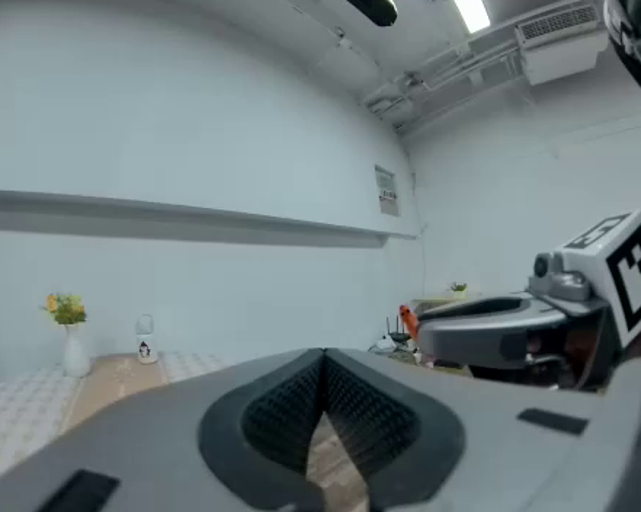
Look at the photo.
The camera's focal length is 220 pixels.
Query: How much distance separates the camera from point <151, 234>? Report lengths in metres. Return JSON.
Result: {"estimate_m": 0.96}
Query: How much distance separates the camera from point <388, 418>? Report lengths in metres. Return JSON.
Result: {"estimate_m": 0.07}
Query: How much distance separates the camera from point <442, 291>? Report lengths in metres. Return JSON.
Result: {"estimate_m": 2.39}
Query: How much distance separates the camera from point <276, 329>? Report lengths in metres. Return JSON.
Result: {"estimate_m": 1.40}
